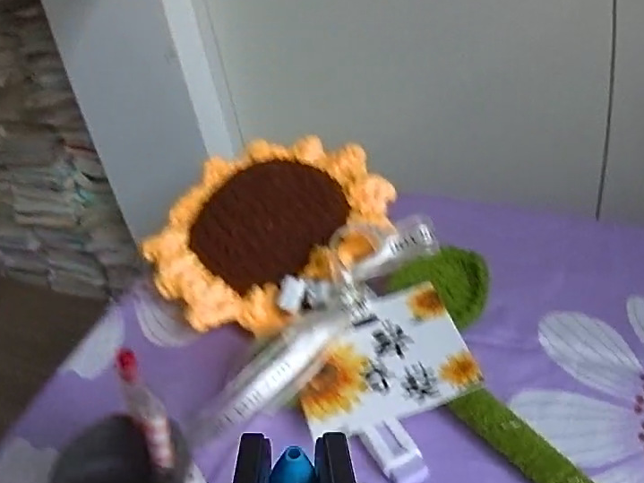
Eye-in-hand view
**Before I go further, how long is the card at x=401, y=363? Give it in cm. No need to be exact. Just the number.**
11

